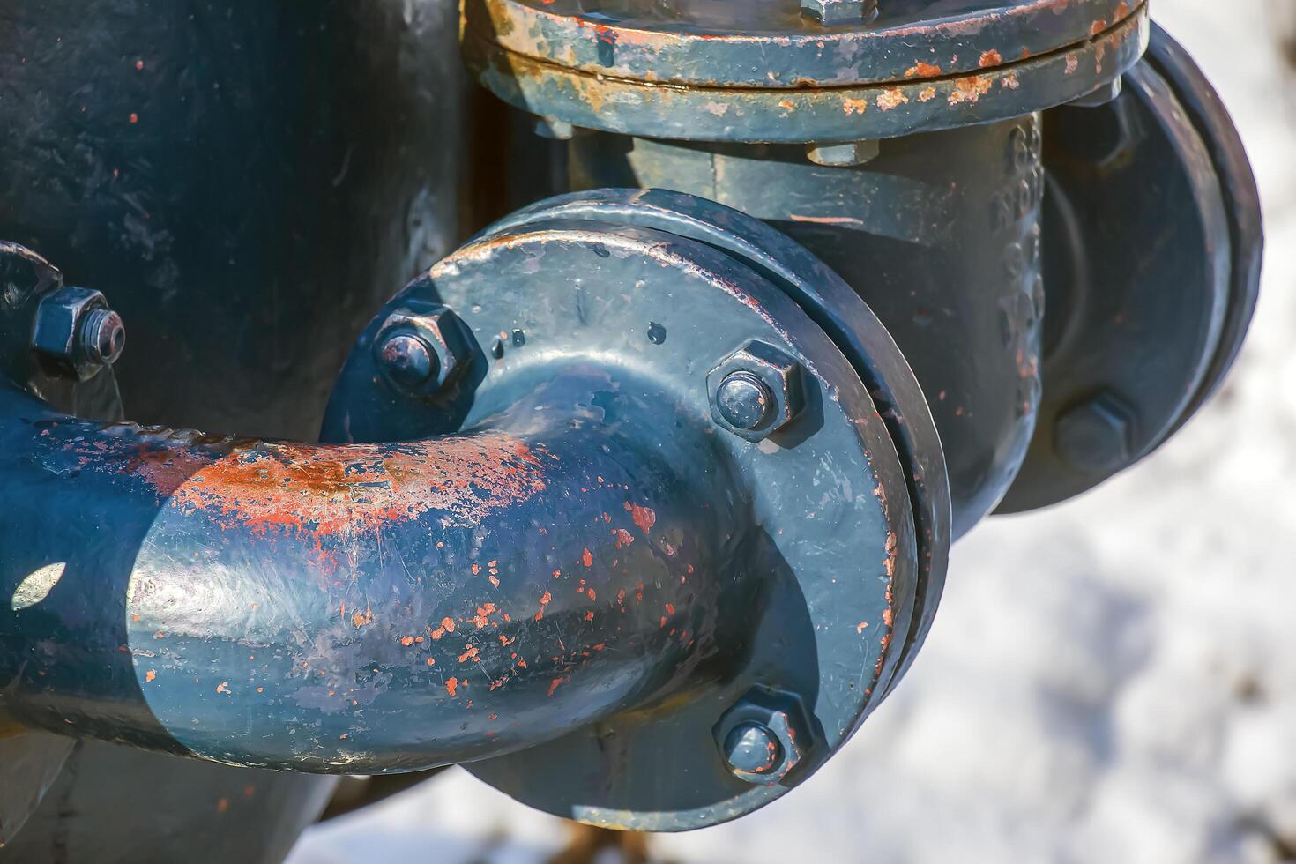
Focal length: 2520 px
Measured across, the pipe flange at (785, 480) comes to 17.6 cm.
Measured across, the rusty bolt at (756, 390) comes to 2.8 cm.
Measured across, the hex nut at (769, 723) comes to 2.8 cm.
The z-distance from the camera to the circular flange rim at (807, 104) is 71.7 cm.
The longest measurement of the circular flange rim at (807, 104) is around 18.6 cm.
